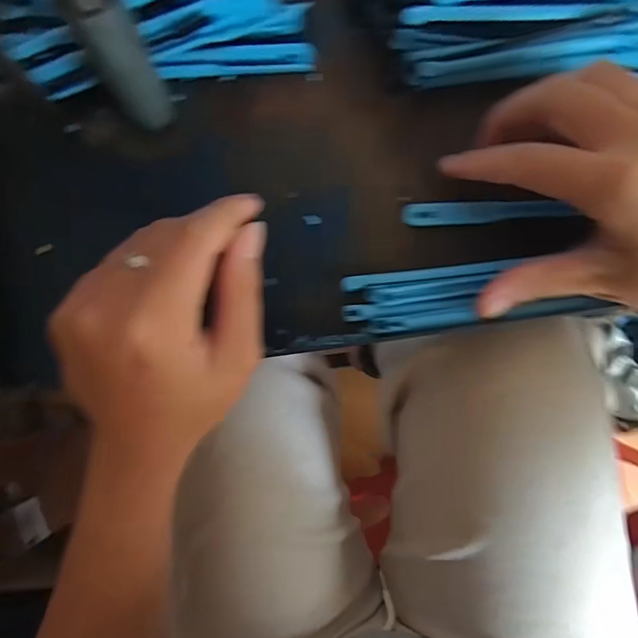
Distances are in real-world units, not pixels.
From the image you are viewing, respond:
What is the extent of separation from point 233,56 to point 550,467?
11.37 inches

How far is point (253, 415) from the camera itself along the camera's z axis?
312 mm

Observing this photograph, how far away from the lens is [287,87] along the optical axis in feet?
0.808

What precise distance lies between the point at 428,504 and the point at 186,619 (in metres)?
0.199

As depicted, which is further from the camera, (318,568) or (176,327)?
(318,568)

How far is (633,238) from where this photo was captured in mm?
183

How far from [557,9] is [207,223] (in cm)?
20.0

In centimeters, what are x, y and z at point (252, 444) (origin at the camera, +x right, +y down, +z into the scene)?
(-4.9, 9.1, 31.3)

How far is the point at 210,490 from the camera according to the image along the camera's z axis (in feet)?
0.989

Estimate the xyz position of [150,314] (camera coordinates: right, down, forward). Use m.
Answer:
(-0.059, -0.001, 0.152)

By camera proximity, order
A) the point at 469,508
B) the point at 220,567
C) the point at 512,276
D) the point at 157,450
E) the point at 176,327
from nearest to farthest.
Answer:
the point at 176,327
the point at 157,450
the point at 512,276
the point at 469,508
the point at 220,567

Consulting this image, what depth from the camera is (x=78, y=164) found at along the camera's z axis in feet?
0.780

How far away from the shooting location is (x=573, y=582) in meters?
0.279

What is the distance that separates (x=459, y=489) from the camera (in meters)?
0.286

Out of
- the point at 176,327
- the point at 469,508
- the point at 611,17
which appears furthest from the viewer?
the point at 469,508

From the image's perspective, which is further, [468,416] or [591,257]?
[468,416]

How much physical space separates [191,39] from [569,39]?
186 mm

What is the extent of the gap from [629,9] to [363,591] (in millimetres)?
428

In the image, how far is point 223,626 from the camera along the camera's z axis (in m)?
0.323

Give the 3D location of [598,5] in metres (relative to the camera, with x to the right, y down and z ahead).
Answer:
(0.133, -0.149, 0.228)

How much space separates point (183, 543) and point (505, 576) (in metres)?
0.215

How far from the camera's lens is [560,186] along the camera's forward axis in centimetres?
19.2

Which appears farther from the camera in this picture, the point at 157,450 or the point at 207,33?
the point at 207,33
